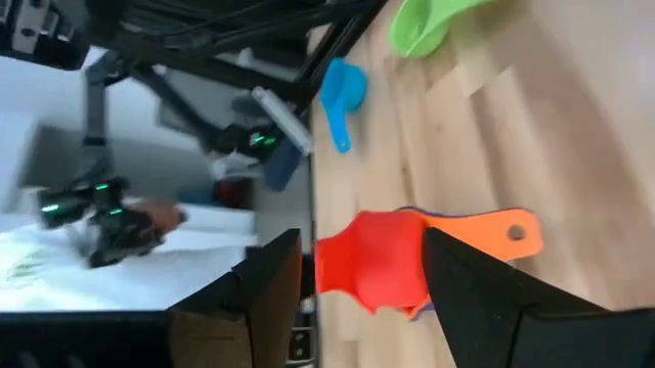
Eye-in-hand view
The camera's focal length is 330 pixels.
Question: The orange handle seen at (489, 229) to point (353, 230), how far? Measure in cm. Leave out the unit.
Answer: 9.0

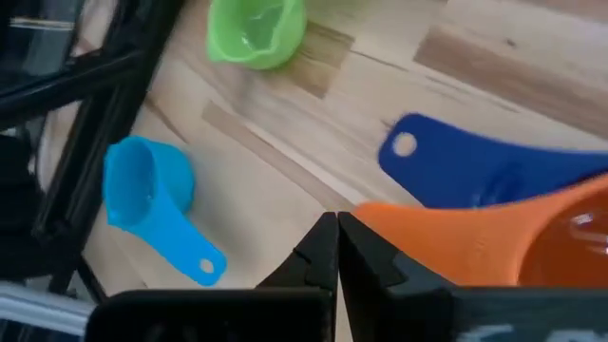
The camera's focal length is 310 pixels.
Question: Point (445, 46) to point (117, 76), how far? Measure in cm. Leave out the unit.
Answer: 27.3

